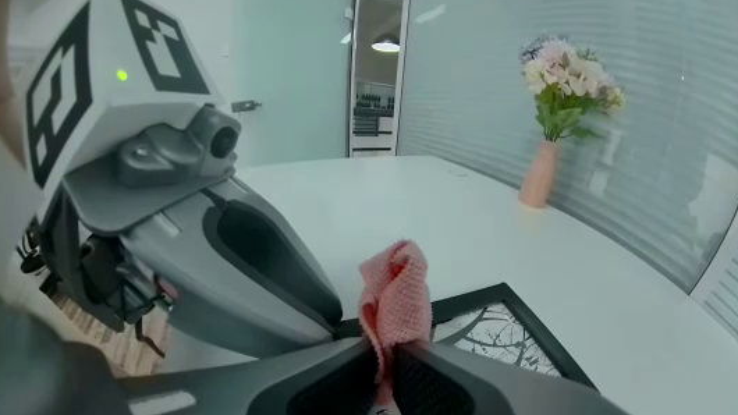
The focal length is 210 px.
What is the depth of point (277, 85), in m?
1.244
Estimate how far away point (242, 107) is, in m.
1.197
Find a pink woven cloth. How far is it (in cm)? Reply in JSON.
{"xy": [394, 301], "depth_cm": 10.1}
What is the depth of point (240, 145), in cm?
133.4
